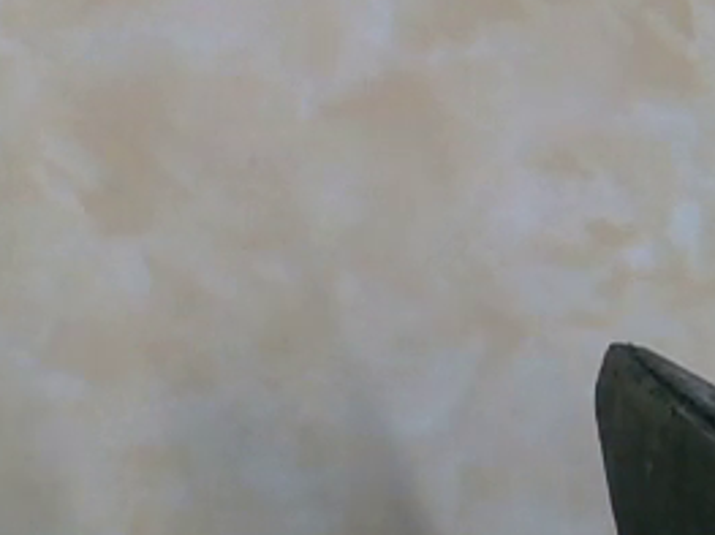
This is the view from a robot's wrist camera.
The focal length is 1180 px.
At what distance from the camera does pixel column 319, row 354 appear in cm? Estimated at 22.6 cm.
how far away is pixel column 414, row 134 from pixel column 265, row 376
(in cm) 6.6 cm or so.
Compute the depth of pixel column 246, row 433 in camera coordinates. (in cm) The camera is 21.7 cm from pixel column 246, row 433.
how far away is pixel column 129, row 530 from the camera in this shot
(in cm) It's roughly 20.5 cm from the lens.
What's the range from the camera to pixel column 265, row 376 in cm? Estimated at 22.3 cm.
